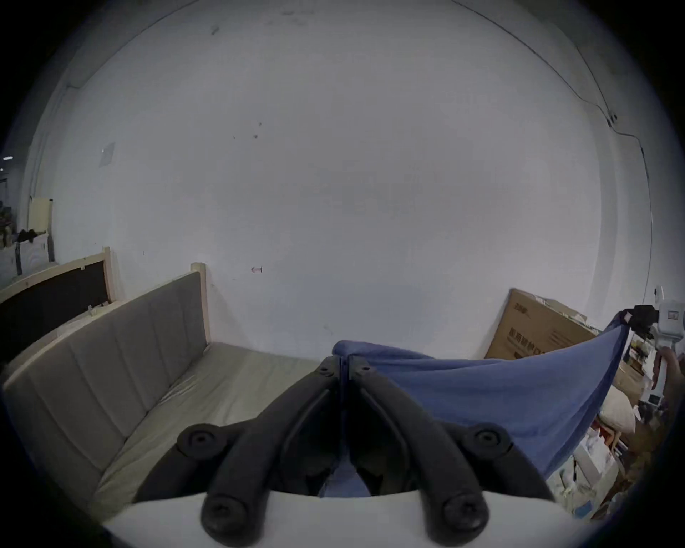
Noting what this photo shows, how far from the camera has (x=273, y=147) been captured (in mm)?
662

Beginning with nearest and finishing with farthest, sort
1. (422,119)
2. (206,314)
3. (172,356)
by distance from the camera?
(172,356), (422,119), (206,314)

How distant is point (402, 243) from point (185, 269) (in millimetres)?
979

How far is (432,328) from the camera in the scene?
0.872 m

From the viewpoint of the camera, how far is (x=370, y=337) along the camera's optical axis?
0.870m

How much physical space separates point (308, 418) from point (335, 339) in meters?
0.840

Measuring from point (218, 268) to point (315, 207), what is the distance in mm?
490

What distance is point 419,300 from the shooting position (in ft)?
2.741

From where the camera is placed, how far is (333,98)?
2.008 feet

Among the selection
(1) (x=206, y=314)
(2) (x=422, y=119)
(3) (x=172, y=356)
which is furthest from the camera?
(1) (x=206, y=314)

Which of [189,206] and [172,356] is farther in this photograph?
[189,206]

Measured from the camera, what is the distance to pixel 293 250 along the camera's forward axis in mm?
770

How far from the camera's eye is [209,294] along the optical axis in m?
0.803

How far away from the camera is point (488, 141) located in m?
0.647

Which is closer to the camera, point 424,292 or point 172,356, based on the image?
point 172,356

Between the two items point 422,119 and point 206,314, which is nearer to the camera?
point 422,119

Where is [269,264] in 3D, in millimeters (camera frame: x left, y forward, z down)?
(296, 780, -42)

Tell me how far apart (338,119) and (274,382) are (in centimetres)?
105.5

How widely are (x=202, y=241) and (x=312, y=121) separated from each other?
0.681 meters

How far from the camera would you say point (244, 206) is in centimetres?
71.9

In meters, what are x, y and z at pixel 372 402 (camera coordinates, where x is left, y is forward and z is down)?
(-0.012, 0.070, 0.051)

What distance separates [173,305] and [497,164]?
58.18 inches

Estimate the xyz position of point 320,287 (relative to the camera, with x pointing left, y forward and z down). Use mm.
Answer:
(88, 808, 51)
